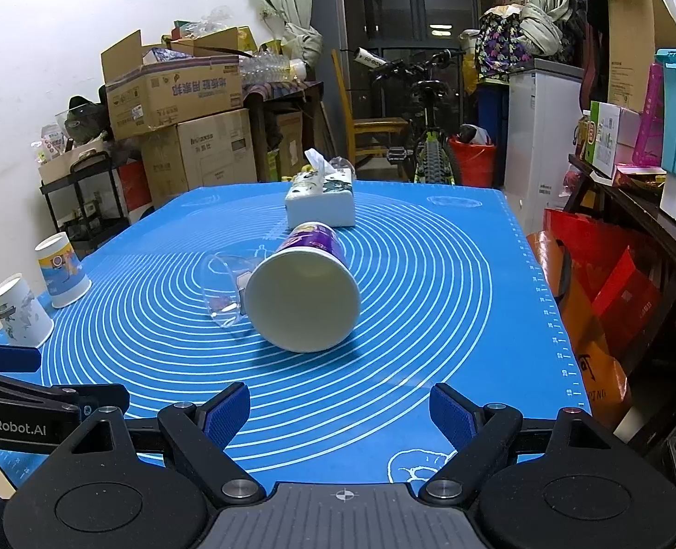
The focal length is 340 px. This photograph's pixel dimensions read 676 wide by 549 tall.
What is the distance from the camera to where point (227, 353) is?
259 millimetres

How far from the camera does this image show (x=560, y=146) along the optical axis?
1.10 metres

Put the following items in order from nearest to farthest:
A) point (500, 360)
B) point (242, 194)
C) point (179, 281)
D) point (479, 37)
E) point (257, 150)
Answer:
1. point (500, 360)
2. point (179, 281)
3. point (242, 194)
4. point (257, 150)
5. point (479, 37)

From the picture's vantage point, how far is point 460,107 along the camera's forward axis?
2308mm

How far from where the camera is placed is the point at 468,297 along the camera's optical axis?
0.30 metres

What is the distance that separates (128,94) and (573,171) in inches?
61.49

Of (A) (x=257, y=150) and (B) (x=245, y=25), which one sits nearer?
(A) (x=257, y=150)

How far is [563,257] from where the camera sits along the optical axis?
0.56 metres

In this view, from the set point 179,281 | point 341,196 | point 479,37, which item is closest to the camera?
point 179,281

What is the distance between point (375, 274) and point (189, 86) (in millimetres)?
1041

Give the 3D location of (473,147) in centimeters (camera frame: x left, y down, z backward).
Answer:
(-78.4, -76.2, -184.2)

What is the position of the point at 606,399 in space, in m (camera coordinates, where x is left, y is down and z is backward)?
(-0.481, 0.208, -0.451)

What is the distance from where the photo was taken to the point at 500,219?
459 millimetres

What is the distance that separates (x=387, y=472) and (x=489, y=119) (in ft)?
7.43

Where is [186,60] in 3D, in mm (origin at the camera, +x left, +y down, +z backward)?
(500, -728, -920)

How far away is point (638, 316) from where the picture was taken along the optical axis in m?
0.54

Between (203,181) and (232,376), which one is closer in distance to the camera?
(232,376)

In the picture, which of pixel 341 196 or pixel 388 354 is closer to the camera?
pixel 388 354

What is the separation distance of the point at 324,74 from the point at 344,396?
2.16 meters

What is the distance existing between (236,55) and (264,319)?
4.269 ft

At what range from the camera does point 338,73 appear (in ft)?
5.82

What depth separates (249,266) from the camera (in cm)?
37.9
